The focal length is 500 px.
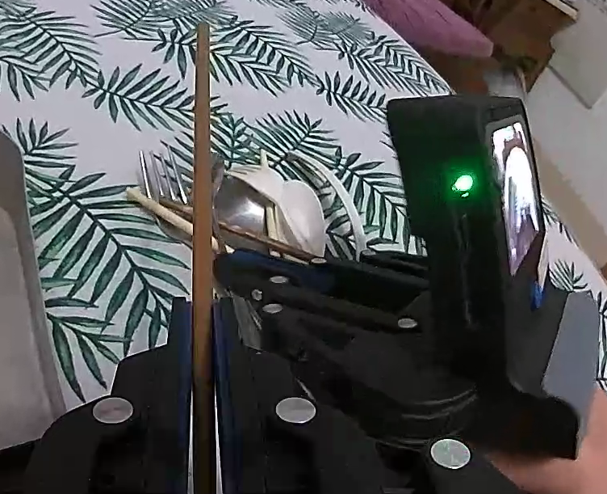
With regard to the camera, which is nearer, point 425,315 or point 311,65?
point 425,315

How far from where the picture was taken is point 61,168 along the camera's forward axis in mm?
265

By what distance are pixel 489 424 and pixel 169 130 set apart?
27.4cm

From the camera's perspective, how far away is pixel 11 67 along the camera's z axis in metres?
0.294

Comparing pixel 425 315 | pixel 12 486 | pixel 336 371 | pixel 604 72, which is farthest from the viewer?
pixel 604 72

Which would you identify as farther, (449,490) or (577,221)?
(577,221)

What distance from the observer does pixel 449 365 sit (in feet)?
0.489

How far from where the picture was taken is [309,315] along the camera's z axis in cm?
18.7

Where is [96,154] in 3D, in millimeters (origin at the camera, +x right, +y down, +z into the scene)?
(-127, -57, 284)

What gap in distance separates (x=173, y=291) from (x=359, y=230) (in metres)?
0.124

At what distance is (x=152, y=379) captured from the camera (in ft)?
0.297

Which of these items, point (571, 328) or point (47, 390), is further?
point (47, 390)

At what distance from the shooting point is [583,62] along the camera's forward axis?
5.119 feet

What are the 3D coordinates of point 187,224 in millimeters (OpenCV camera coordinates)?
(-65, -13, 276)

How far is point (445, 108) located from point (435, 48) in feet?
3.536

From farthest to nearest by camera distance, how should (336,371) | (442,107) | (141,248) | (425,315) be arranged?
1. (141,248)
2. (425,315)
3. (336,371)
4. (442,107)

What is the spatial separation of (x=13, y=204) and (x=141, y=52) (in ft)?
0.689

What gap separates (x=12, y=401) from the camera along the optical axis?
177 millimetres

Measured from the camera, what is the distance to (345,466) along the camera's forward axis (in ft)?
0.233

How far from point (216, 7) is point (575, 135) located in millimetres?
1647

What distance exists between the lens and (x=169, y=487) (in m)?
0.067

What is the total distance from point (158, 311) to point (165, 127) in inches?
5.72

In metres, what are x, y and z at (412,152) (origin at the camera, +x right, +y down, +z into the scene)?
(0.031, -0.026, 0.137)
